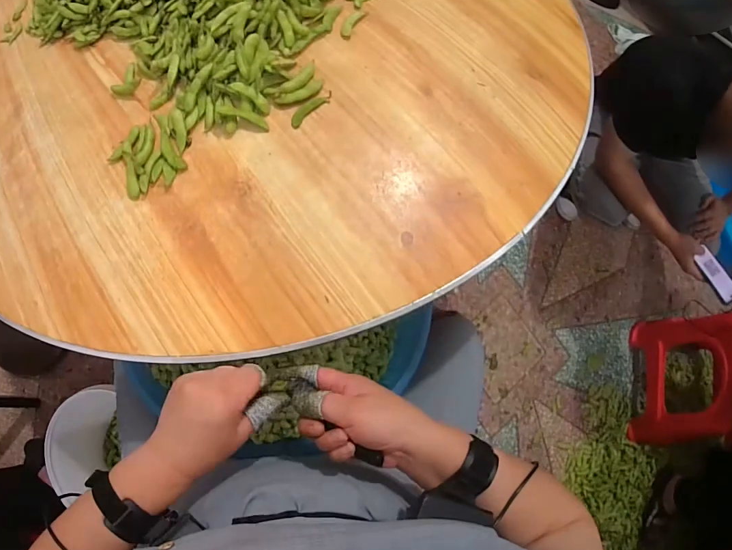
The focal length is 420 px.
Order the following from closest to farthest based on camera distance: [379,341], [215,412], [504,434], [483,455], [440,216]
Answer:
[215,412], [483,455], [440,216], [379,341], [504,434]

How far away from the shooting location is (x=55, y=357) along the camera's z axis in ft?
3.176

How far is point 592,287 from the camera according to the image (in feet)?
4.036

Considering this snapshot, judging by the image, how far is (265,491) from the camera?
32.0 cm

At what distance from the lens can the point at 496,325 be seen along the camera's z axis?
116.2 cm

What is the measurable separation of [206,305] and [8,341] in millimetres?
1153

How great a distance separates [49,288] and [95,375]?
85.7cm

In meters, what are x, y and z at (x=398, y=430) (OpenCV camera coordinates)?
(0.030, 0.123, 0.319)

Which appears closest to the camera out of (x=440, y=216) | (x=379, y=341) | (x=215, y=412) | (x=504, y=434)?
(x=215, y=412)

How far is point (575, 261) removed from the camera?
4.076 ft

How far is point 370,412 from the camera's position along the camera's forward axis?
0.324m

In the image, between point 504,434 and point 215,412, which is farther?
point 504,434

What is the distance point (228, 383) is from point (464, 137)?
0.336 m

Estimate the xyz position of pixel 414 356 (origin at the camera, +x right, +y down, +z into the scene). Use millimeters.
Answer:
(61, 98, 506)

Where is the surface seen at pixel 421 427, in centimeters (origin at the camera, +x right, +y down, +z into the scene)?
(4.9, 12.2, 32.6)

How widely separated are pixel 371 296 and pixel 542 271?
100.2 cm

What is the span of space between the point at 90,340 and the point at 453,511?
1.193 ft

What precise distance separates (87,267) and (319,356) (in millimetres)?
290

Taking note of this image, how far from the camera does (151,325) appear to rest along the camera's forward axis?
1.122 ft

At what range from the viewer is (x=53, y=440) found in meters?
0.645

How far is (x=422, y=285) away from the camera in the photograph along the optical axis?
380mm

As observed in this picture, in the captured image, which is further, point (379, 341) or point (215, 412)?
point (379, 341)
